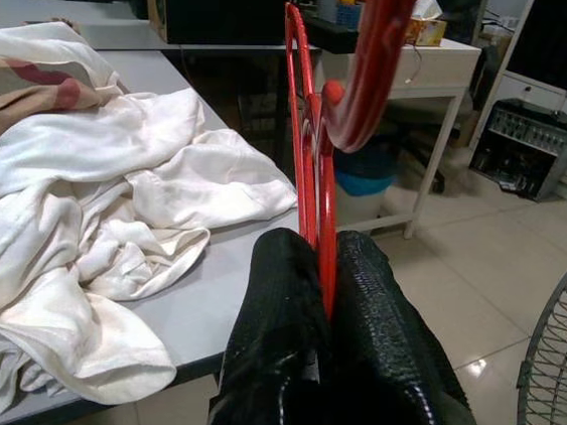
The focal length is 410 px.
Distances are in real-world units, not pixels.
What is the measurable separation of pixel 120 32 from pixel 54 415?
88.8cm

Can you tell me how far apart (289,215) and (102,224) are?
15.5 cm

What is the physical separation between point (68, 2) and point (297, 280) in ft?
4.498

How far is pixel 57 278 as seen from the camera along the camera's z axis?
0.219m

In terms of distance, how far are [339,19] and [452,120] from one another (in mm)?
516

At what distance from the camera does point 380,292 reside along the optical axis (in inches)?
2.66

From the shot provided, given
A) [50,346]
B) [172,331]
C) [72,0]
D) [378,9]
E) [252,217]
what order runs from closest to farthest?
[378,9]
[50,346]
[172,331]
[252,217]
[72,0]

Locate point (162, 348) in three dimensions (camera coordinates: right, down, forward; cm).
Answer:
(-6.5, 7.3, 22.0)

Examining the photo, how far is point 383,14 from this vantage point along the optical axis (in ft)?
0.175

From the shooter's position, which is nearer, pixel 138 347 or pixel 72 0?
pixel 138 347

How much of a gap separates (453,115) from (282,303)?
53.26 inches

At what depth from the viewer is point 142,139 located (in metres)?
0.326

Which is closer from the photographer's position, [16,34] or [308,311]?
[308,311]

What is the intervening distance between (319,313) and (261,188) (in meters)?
0.311

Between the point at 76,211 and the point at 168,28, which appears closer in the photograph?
the point at 76,211

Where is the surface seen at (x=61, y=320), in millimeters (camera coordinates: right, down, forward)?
(-107, 52, 197)

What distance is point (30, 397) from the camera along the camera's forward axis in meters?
0.197

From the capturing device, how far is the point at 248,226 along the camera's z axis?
33.7 cm

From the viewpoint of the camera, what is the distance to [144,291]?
25.8cm

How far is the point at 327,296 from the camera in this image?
7.2cm

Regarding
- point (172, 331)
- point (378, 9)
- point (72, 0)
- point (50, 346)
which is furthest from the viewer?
point (72, 0)

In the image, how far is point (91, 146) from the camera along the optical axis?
271mm

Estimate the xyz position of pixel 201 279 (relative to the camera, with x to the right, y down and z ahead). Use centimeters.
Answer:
(-5.6, 4.6, 28.1)
